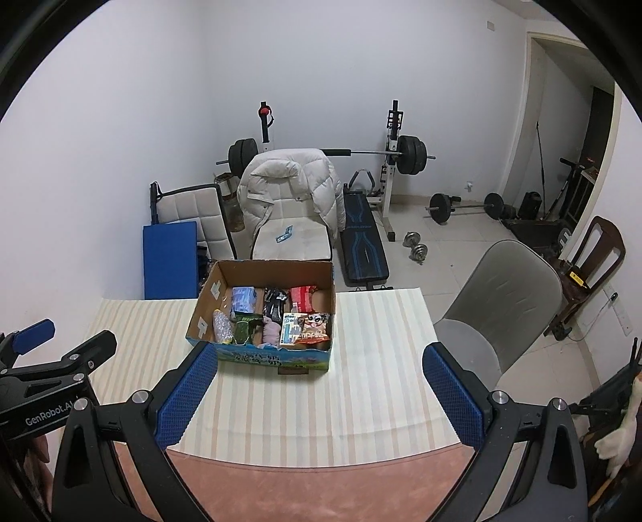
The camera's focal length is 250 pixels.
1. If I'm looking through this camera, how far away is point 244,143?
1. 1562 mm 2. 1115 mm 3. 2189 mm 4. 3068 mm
1
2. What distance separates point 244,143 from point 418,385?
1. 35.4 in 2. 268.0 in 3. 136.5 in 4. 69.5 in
4
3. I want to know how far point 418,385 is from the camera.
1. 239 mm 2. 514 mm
2
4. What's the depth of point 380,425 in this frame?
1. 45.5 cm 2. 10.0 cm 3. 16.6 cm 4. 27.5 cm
1
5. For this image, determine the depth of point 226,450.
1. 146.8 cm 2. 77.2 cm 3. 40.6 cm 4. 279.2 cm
3
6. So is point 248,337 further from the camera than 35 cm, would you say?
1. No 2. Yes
2
